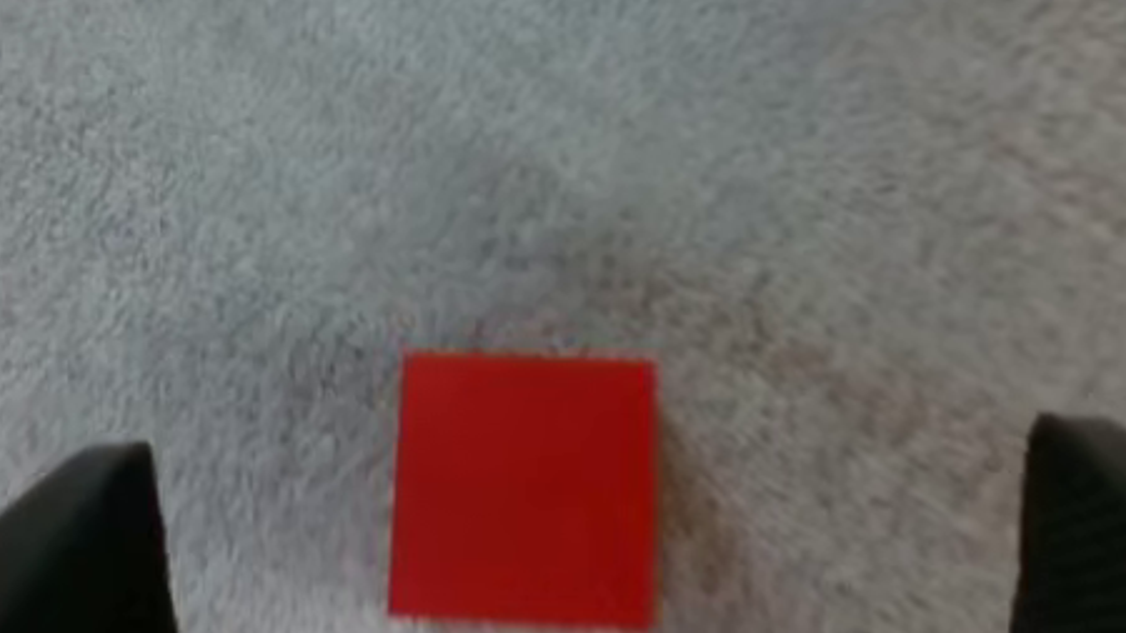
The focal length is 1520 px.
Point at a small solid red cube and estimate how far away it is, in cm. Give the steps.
Position in the image: (524, 486)
Edge pixels: (520, 621), (533, 358)
Apparent size = sqrt((533 - 520)**2 + (621 - 358)**2) = 263 px
Actual size ~ 3.6 cm
Distance = focal length * actual size / apparent size = 1520 * 3.6 / 263 = 20.8 cm
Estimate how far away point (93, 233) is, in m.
0.258
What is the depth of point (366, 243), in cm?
25.4
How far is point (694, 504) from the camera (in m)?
0.241
